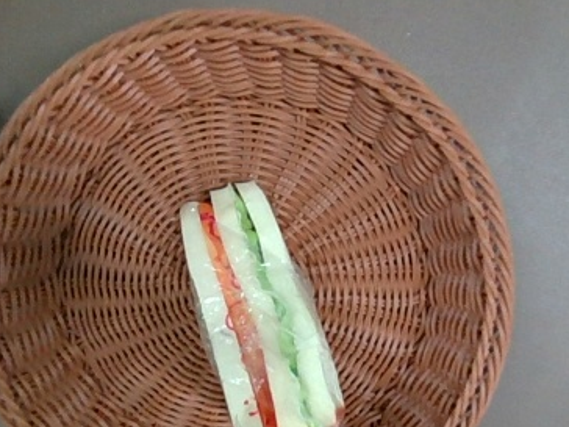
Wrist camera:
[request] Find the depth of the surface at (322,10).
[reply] 14.0 in
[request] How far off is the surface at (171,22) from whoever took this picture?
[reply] 12.0 in
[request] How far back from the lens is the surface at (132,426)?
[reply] 14.4 in
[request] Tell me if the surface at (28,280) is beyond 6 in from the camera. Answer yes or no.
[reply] Yes
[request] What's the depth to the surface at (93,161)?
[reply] 13.9 in
